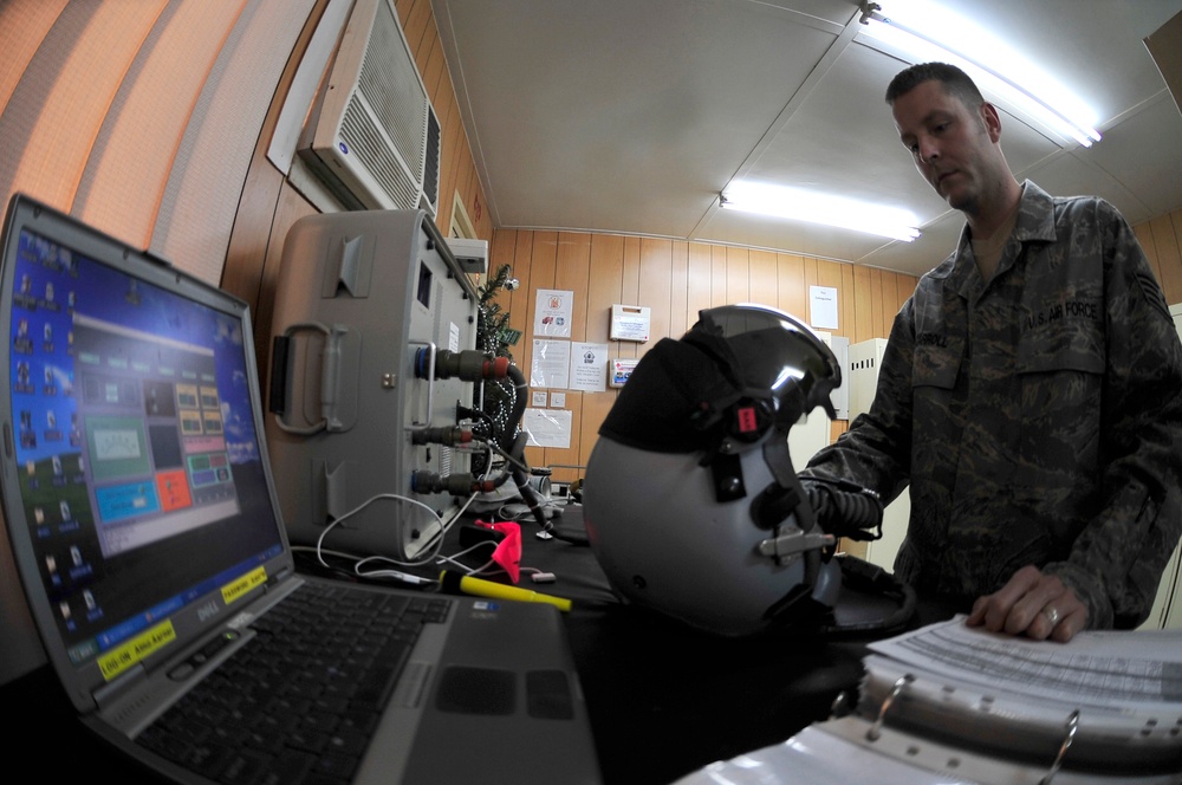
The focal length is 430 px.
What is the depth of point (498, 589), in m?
0.467
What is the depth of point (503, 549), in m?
0.573
